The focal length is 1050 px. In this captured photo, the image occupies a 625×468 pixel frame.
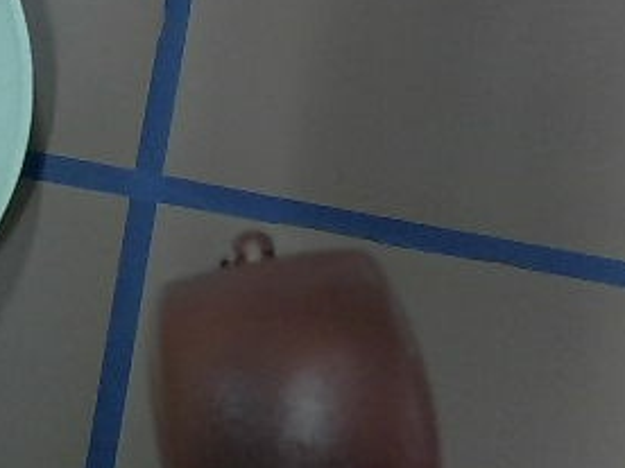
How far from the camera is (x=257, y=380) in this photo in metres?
0.13

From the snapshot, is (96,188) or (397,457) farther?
(96,188)

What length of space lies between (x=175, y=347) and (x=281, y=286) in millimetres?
16

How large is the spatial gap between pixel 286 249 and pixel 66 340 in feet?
0.28

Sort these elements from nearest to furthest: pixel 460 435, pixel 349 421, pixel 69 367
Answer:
pixel 349 421 → pixel 69 367 → pixel 460 435

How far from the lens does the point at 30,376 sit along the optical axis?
0.35 metres

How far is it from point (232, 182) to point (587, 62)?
0.493 feet

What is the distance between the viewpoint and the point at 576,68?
41.7 centimetres

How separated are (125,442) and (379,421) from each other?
0.25m

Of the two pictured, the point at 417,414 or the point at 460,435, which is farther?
the point at 460,435

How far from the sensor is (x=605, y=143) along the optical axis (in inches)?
16.46

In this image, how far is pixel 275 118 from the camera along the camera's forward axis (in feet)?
1.25

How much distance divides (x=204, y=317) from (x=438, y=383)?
0.27 metres

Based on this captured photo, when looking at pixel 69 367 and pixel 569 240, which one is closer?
pixel 69 367

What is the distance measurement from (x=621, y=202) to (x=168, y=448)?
32.0 cm

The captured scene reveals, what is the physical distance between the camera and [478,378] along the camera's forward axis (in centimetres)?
39.7

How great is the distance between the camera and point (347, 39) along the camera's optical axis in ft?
1.29

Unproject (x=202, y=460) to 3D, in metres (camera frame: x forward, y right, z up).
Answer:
(0.127, -0.013, -0.027)

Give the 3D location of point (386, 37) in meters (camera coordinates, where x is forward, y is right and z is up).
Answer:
(0.396, 0.027, 0.074)

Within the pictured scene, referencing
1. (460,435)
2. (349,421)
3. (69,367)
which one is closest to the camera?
(349,421)

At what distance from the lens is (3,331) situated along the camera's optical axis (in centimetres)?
35.0

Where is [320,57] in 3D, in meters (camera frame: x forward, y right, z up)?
(0.389, 0.003, 0.066)

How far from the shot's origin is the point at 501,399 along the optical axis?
0.40 meters
